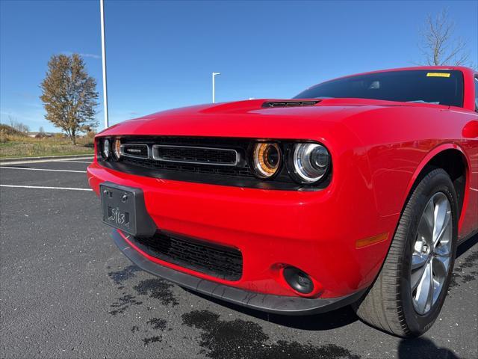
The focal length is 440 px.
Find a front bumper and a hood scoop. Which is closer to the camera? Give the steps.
Front bumper: pixel (271, 231), depth ≈ 173.0 cm
Hood scoop: pixel (289, 103), depth ≈ 233.0 cm
Compare the depths: 173.0 < 233.0
Closer to the camera: front bumper
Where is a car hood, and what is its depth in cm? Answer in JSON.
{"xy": [252, 120], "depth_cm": 189.1}
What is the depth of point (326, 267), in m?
1.748
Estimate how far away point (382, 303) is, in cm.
201.8
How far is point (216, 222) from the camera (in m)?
1.852
